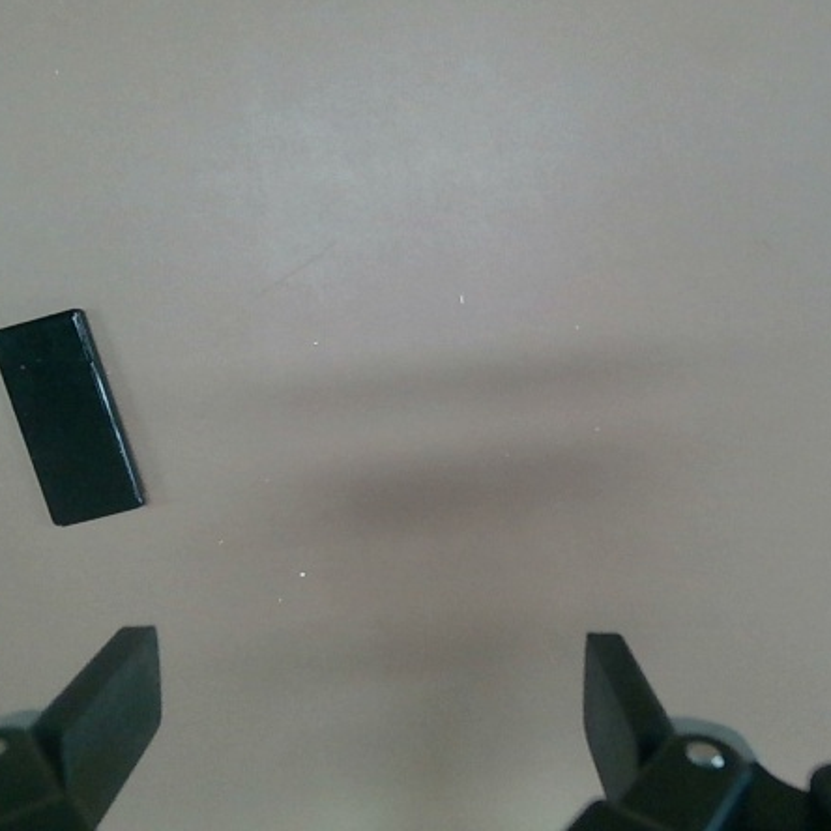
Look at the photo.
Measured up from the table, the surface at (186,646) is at 0 centimetres.
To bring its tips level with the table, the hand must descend 40 centimetres.
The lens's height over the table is 55 centimetres.
